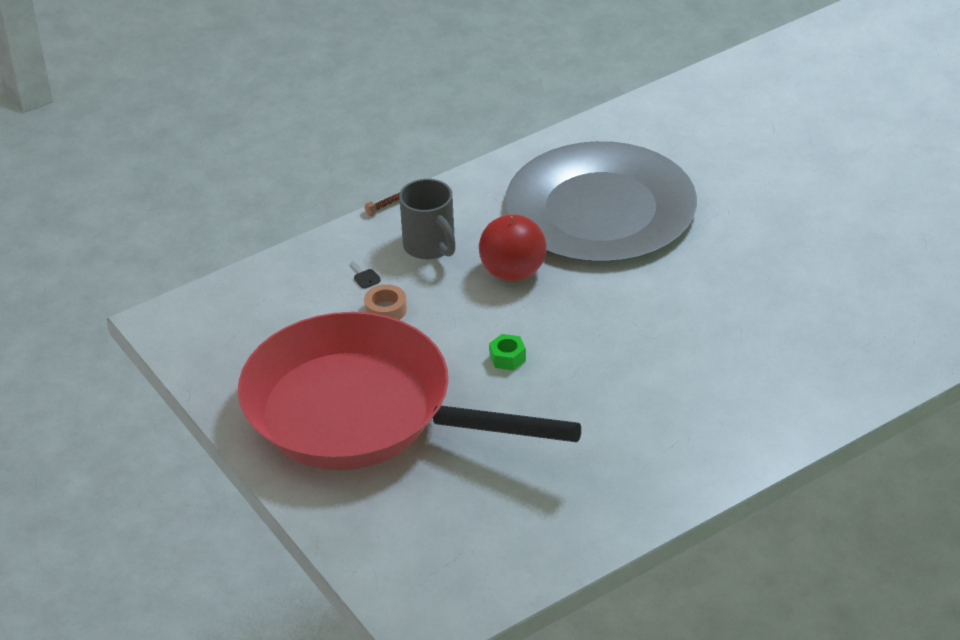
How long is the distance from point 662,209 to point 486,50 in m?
1.59

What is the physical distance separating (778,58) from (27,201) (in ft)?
5.18

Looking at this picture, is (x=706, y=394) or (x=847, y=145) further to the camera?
(x=847, y=145)

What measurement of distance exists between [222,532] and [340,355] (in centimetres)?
84.3

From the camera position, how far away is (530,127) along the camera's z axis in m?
4.02

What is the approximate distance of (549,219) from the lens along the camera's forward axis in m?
2.68

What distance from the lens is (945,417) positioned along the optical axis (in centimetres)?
340.0

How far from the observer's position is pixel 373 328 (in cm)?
249.8

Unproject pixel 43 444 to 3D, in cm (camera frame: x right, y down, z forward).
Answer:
(-70.3, 20.1, 342.1)

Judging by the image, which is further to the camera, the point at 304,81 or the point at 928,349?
the point at 304,81

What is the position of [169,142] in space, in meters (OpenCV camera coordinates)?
(-0.588, -0.336, 4.019)

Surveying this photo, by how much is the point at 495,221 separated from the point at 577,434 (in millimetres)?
372

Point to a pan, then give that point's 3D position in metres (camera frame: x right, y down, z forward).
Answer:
(360, 392), at (-0.138, 0.084, 2.456)

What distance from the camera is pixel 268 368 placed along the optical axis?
246.5 centimetres

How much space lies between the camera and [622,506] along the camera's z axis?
2.31m

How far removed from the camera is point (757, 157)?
2770 mm

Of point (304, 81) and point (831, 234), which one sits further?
point (304, 81)

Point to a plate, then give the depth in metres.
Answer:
(603, 199), 2.709 metres

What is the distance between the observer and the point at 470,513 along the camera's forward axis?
2.31 m
